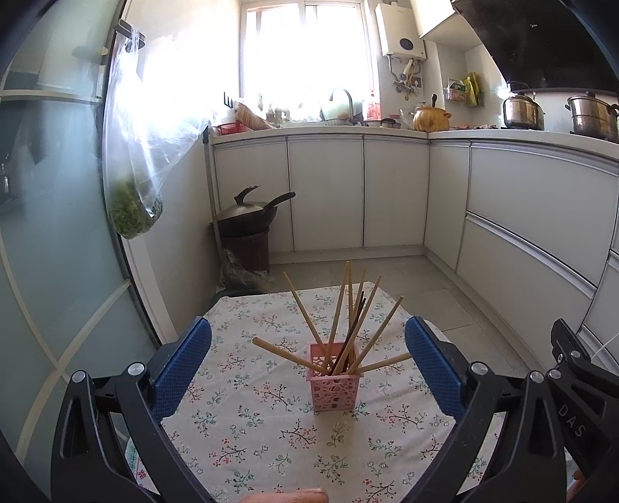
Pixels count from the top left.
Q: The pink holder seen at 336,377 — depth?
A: Estimated at 28.5 centimeters.
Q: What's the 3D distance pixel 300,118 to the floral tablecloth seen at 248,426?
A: About 183.9 centimeters.
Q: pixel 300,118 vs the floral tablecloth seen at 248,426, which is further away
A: Pixel 300,118.
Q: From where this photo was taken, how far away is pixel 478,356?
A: The camera is 64.4 centimeters from pixel 478,356.
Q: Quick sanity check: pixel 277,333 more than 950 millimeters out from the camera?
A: nope
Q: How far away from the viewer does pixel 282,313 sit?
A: Approximately 56.3 centimeters.
